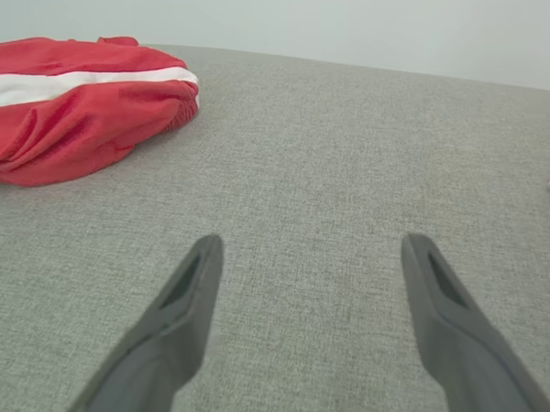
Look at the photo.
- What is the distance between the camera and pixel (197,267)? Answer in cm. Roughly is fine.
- 10 cm.
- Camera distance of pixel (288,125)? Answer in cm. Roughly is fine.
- 32 cm.
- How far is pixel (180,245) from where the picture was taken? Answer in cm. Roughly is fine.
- 23 cm.
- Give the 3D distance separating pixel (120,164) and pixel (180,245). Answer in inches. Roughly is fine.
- 3 in.
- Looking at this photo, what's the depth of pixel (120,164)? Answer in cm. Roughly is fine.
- 28 cm.
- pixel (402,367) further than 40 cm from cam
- No.
